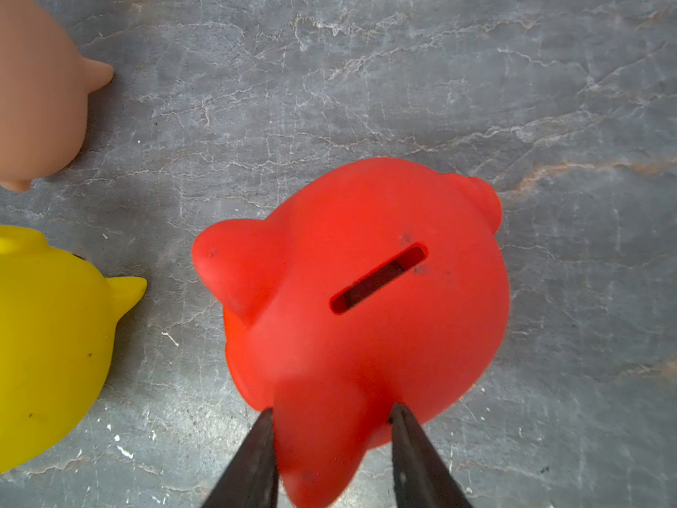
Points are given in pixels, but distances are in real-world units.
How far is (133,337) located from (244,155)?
0.142 metres

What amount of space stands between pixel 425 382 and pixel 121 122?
0.915ft

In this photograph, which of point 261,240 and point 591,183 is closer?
point 261,240

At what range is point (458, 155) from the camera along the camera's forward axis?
19.1cm

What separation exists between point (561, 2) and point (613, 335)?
19.0 cm

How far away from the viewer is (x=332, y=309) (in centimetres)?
8.9

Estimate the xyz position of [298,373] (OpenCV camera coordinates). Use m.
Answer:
(-0.011, 0.031, 0.086)

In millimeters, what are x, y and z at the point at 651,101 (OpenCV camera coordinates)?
(179, -81, 177)

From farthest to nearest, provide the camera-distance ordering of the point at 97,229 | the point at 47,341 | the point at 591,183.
the point at 97,229 > the point at 591,183 > the point at 47,341

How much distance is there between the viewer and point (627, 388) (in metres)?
0.162

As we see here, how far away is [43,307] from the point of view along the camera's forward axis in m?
0.148

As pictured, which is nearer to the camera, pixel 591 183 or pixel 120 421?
pixel 591 183

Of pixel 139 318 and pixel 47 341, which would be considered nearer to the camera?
pixel 47 341

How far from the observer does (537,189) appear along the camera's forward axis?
181mm

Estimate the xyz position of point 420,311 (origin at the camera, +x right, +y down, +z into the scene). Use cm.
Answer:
(2.4, 1.5, 9.1)

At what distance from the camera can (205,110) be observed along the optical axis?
0.227 m

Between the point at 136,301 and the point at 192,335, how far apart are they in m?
0.045

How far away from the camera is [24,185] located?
21.5 centimetres

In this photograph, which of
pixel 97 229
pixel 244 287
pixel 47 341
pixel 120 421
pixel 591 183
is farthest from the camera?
pixel 97 229

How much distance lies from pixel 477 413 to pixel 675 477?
0.300 ft

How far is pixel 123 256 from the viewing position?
22.3cm

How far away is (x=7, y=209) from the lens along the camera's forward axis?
248 millimetres

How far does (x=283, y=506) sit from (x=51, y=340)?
0.493 ft
